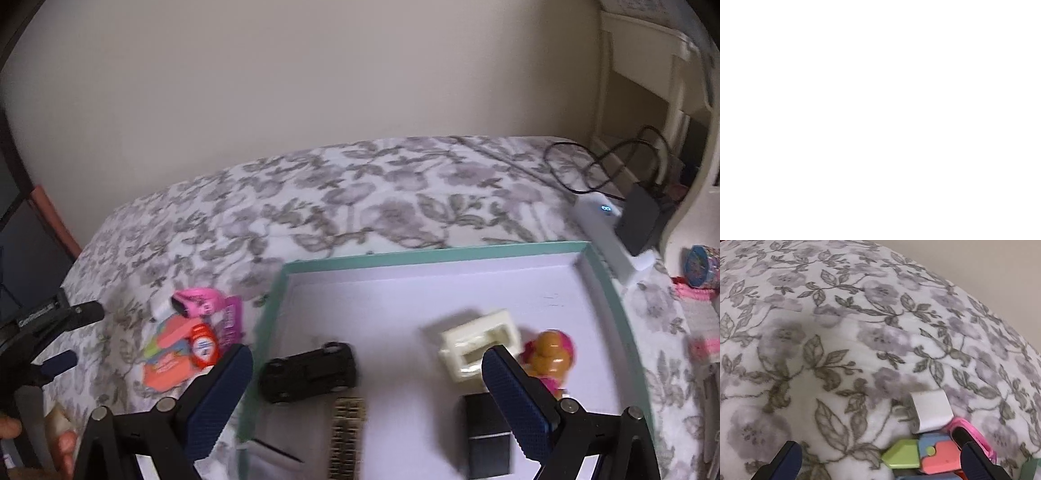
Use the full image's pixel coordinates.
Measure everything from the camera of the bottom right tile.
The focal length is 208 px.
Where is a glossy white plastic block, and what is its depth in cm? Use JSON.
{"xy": [929, 413], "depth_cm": 20.7}
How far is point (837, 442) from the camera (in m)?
0.195
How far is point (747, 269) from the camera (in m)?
0.299
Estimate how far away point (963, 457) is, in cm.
10.8
